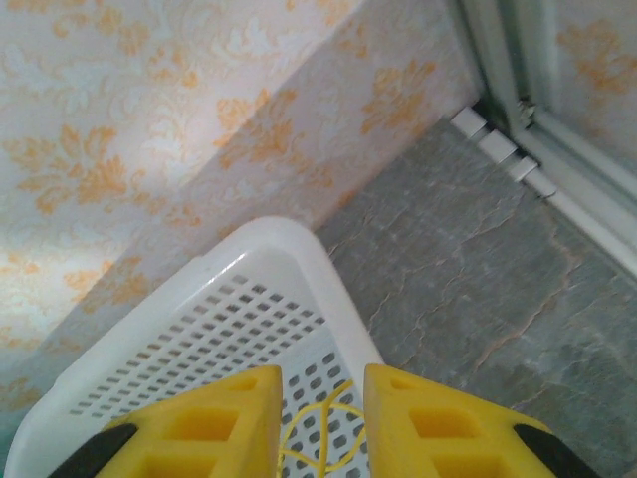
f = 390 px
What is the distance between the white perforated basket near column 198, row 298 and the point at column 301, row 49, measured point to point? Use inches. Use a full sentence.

The white perforated basket near column 198, row 298 and the point at column 301, row 49 are 5.5 in apart.

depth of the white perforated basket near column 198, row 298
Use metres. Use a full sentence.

The camera sees the white perforated basket near column 198, row 298 at a depth of 0.206 m.

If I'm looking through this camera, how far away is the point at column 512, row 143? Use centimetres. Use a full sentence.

The z-distance from the camera to the point at column 512, row 143 is 25.6 cm.

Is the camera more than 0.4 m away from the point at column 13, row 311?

No.

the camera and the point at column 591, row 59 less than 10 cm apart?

No.

